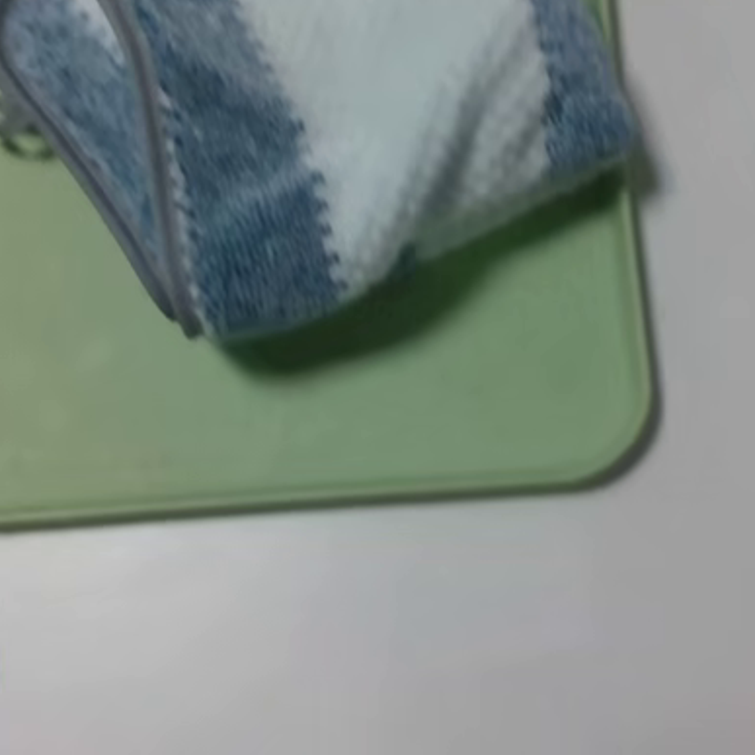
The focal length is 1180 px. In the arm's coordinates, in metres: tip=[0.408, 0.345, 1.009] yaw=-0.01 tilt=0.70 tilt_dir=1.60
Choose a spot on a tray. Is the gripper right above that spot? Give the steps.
Tray: at (53, 404)
Where the gripper would land: (462, 632)
Error right in the image ≈ -0.148 m
Error up in the image ≈ 0.082 m
Image right, in the arm's axes = (cos(yaw), sin(yaw)) = (cos(-0.01), sin(-0.01)) = (1.000, -0.010)
Image up, in the arm's axes = (-sin(yaw), cos(yaw)) = (0.010, 1.000)
Move = error right · image right + error up · image up = -0.148 · (1.000, -0.010) + 0.082 · (0.010, 1.000) = (-0.147, 0.083) m
Goal = tip + move = (0.408, 0.345) + (-0.147, 0.083) = (0.261, 0.428) m
Length of the move = √((-0.147)² + 0.083²) = 0.169 m
Lined up (within 0.02 m)? 0.169 ≥ 0.02, so no
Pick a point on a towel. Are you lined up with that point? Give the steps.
Towel: at (309, 53)
Where the gripper would land: (462, 632)
Error right in the image ≈ -0.049 m
Error up in the image ≈ 0.189 m
Image right, in the arm's axes = (cos(yaw), sin(yaw)) = (cos(-0.01), sin(-0.01)) = (1.000, -0.010)
Image up, in the arm's axes = (-sin(yaw), cos(yaw)) = (0.010, 1.000)
Move = error right · image right + error up · image up = -0.049 · (1.000, -0.010) + 0.189 · (0.010, 1.000) = (-0.047, 0.189) m
Goal = tip + move = (0.408, 0.345) + (-0.047, 0.189) = (0.361, 0.534) m
Length of the move = √((-0.047)² + 0.189²) = 0.195 m
Lined up (within 0.02 m)? 0.195 ≥ 0.02, so no
